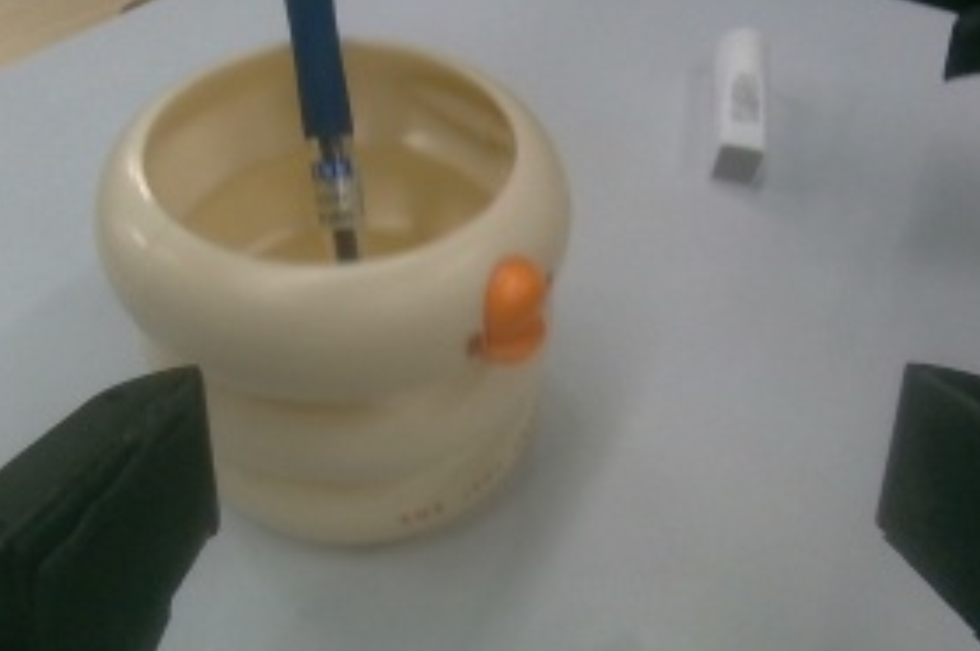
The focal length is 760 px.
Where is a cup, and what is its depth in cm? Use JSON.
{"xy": [372, 358], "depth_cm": 14.0}
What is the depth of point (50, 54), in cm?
34.8
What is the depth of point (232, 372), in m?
0.14
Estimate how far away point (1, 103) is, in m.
0.32
